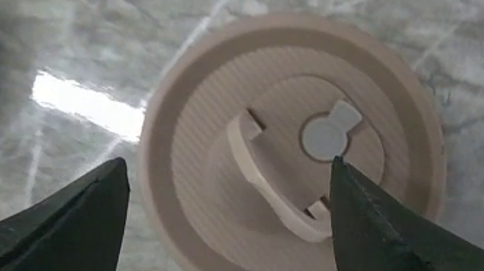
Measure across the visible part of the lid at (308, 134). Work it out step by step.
True span ≈ 11.3 cm
Edges: (177, 259), (393, 55)
Span in pixels = sqrt((393 - 177)^2 + (259 - 55)^2) = 297 px
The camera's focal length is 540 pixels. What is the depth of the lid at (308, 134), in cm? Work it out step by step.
Distance = focal length * true span / span in pixels = 540 * 11.3 / 297 = 20.5 cm
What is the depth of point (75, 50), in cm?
22.8
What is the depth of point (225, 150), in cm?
20.8
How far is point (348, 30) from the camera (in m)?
0.192
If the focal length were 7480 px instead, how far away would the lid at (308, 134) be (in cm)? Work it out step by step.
Distance = focal length * true span / span in pixels = 7480 * 11.3 / 297 = 284.6 cm
